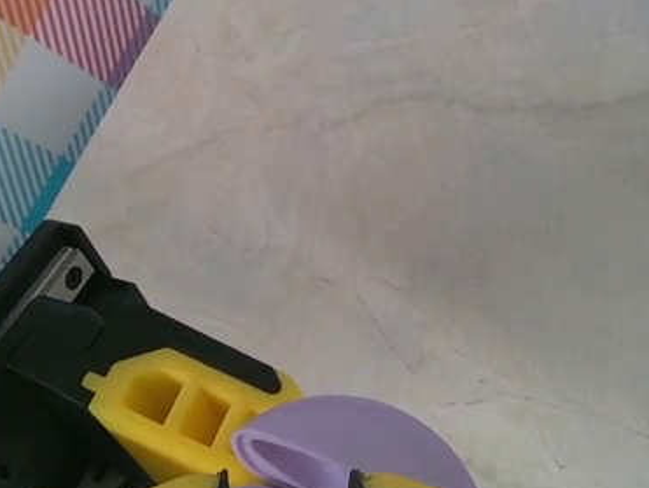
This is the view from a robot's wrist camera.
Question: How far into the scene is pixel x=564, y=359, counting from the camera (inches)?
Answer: 11.8 inches

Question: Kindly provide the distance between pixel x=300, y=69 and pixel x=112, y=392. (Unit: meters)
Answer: 0.378 meters

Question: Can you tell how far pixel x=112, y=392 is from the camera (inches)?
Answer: 5.3 inches

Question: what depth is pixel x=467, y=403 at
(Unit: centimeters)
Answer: 32.0 centimeters

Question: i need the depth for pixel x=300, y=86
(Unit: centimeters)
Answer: 47.4 centimeters

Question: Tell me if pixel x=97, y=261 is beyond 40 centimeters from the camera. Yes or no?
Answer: No

